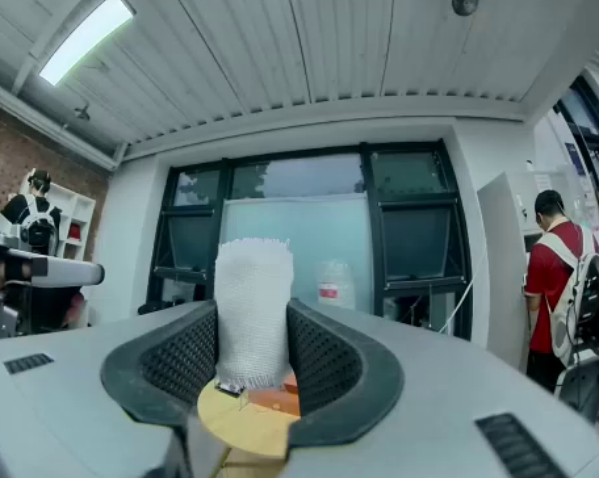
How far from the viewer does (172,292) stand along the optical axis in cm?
215.9

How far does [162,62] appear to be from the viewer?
40.56 inches

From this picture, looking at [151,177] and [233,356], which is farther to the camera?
[151,177]

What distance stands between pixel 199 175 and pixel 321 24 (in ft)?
7.248

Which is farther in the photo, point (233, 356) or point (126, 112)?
point (126, 112)

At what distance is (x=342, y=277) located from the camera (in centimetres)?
139.1

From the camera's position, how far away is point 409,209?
1943 mm

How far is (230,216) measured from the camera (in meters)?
2.172

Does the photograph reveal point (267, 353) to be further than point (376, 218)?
No

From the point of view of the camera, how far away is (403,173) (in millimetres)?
2016

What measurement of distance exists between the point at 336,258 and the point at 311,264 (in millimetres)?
251

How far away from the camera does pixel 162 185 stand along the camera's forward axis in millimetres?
2216

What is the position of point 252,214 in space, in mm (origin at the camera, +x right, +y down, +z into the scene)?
(-514, -264, 2146)

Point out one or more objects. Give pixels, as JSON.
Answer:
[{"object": "white textured roll", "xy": [252, 307]}]

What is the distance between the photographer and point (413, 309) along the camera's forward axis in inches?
84.57

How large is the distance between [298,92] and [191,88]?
43.12 inches

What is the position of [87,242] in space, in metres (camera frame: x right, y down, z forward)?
(-2.984, 0.200, 1.874)

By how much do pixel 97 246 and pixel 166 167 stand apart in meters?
1.593
